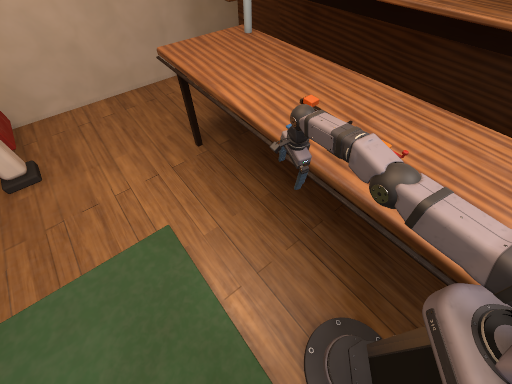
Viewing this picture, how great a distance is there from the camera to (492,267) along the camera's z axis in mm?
324

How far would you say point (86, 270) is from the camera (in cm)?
155.9

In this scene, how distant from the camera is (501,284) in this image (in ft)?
1.05

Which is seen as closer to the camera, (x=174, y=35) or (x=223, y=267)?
(x=223, y=267)

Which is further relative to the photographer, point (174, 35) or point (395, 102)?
point (174, 35)

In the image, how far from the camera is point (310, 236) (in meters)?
1.70

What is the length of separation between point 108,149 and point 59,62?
112.3cm

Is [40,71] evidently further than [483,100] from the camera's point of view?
Yes

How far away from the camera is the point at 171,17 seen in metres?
2.84

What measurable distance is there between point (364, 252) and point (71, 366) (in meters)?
1.83

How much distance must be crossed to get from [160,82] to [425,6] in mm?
3018

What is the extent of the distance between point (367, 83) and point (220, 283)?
1494mm

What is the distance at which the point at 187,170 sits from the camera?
2.13 meters

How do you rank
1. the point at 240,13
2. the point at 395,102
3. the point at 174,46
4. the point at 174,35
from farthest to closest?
the point at 240,13, the point at 174,35, the point at 174,46, the point at 395,102

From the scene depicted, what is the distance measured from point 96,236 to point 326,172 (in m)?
1.71

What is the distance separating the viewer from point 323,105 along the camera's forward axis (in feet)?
3.90

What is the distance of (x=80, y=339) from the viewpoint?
128.9 cm

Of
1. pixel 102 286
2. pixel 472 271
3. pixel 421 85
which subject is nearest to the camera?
pixel 472 271

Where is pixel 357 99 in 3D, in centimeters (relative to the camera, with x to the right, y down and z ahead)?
(53.2, -48.5, 122.2)

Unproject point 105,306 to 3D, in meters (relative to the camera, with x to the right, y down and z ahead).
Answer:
(-0.900, 0.685, 1.393)

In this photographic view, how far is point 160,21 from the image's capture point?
279.0 centimetres

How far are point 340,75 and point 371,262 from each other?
121.9cm

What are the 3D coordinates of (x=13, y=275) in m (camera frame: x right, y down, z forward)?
(-1.605, 0.553, 1.542)
